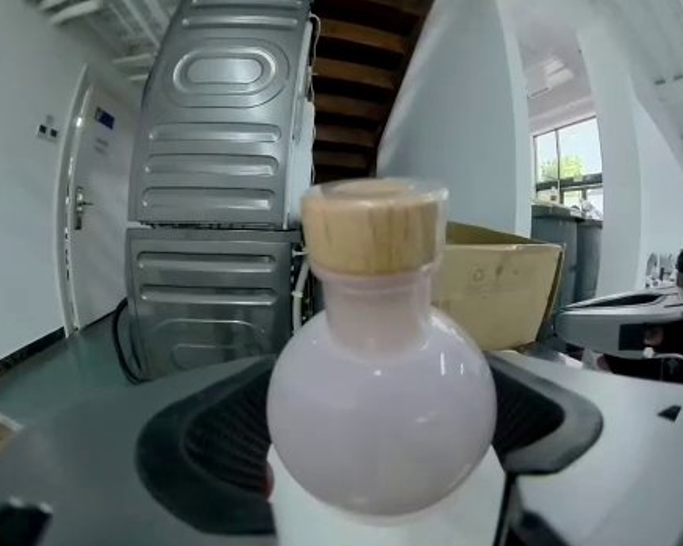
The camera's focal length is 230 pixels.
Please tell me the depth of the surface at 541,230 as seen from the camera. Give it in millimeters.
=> Around 834 mm.
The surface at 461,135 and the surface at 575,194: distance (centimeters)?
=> roughly 528 cm
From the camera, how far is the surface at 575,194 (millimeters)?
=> About 3487 mm from the camera.
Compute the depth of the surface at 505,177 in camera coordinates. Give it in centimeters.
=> The surface at 505,177 sits about 73 cm away.
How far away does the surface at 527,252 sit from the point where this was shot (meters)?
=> Maybe 0.47 m.
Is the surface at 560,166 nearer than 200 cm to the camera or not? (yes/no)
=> No.
